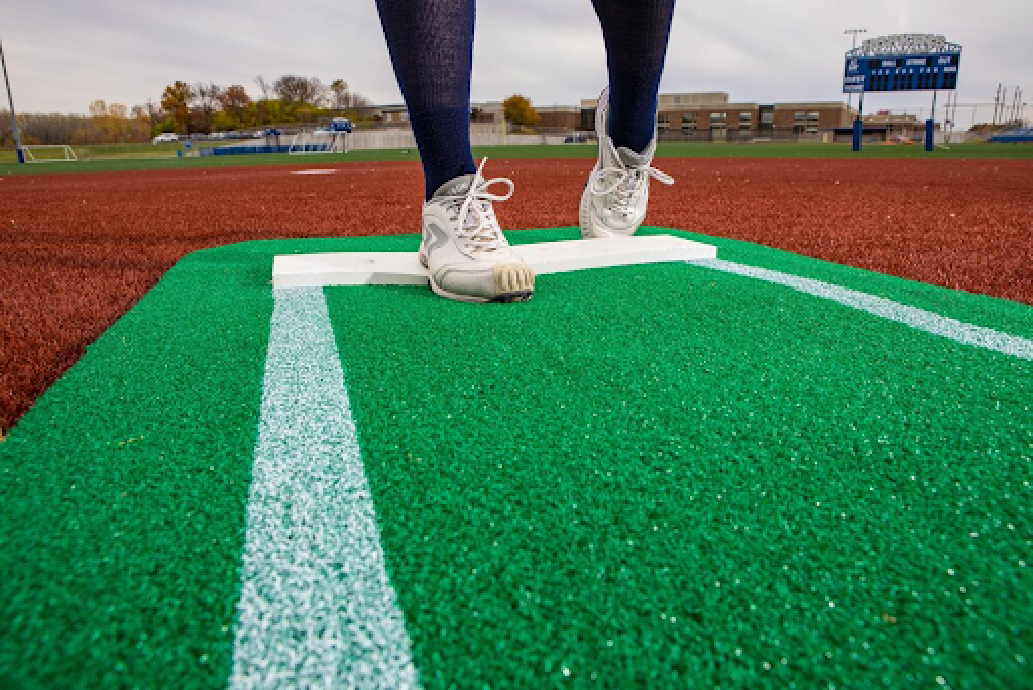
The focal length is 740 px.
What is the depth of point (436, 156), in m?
0.86
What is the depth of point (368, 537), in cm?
43.5
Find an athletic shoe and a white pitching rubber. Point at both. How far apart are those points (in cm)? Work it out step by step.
Athletic shoe: pixel (616, 184), depth ≈ 113.5 cm
White pitching rubber: pixel (531, 255), depth ≈ 102.5 cm
Difference in the image plane ≈ 18.0 cm
Depth difference = 113.5 − 102.5 = 11.0 cm
Distance = √(difference in the image plane² + depth difference²) = √(18.0² + 11.0²) = 21.1 cm
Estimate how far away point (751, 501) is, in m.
0.46
